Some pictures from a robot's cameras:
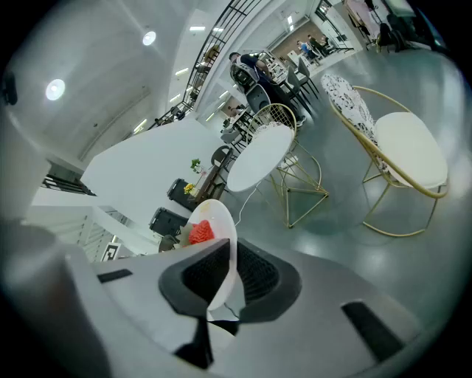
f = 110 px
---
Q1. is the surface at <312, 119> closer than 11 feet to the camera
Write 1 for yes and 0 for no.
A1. 1

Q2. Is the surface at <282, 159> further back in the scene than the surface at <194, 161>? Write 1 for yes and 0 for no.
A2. 0

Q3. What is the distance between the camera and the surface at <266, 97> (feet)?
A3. 4.1

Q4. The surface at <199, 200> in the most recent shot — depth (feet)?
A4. 5.3

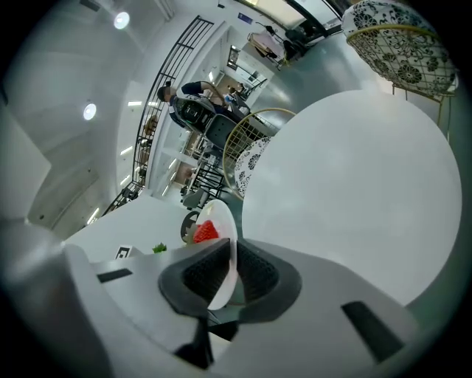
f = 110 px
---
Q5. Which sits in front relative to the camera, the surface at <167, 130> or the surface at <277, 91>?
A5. surface at <277, 91>

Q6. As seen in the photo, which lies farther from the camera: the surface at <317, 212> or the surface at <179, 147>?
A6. surface at <179, 147>

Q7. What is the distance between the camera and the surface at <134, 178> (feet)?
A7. 15.7

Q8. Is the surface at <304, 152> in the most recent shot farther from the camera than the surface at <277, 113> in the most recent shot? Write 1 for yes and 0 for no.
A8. 0

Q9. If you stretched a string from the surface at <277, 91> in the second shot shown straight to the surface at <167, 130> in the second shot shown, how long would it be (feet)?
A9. 13.5

